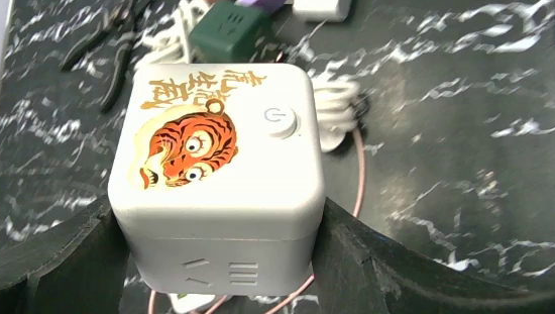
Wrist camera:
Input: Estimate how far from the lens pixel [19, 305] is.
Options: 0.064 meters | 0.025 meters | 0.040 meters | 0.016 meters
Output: 0.064 meters
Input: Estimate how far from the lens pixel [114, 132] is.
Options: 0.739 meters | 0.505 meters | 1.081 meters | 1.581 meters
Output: 0.505 meters
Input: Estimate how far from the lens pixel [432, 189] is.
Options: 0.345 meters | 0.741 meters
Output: 0.345 meters
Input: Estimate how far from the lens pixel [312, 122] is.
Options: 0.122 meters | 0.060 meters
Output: 0.122 meters
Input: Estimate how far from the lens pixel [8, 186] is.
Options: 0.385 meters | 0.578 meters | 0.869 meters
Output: 0.578 meters
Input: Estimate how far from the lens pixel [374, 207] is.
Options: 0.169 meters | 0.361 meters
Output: 0.361 meters
